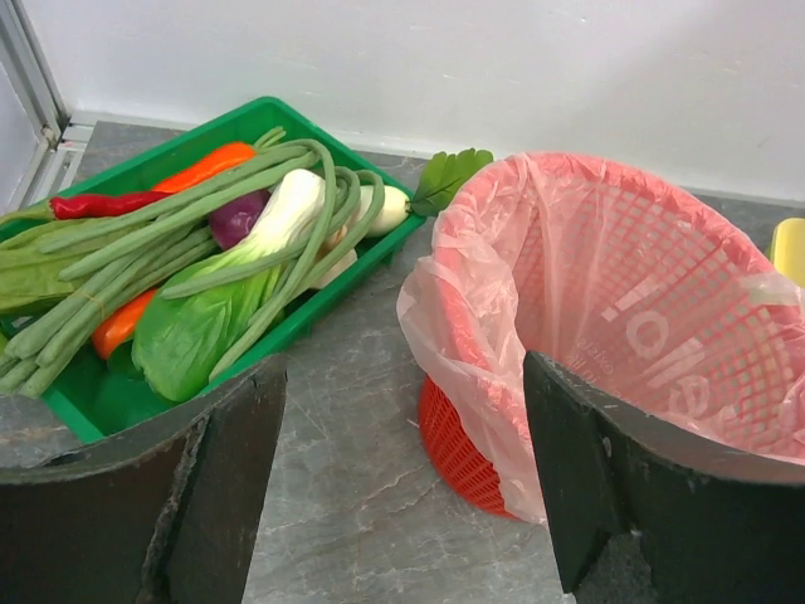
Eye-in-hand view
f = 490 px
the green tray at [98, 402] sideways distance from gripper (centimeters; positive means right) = -25.0
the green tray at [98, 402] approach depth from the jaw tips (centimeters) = 11.5
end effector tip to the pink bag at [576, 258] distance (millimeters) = 293
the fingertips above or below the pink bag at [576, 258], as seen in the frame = below
